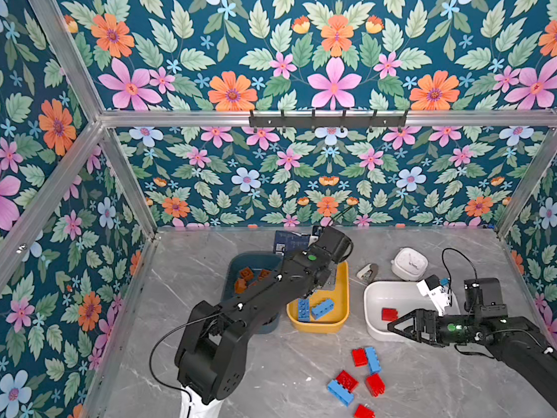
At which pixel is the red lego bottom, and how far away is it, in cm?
(362, 413), 85.3 cm
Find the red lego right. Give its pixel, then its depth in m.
(373, 382), 0.881 m
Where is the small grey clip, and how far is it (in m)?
(368, 273), 1.087 m
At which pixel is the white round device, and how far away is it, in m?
(409, 264), 1.088 m
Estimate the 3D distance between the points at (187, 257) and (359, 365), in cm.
62.2
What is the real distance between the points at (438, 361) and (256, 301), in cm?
57.8
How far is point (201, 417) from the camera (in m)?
0.57
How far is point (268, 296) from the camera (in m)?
0.59
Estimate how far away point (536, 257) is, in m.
1.10
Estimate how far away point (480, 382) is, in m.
0.90
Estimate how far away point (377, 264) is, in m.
1.11
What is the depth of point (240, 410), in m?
0.86
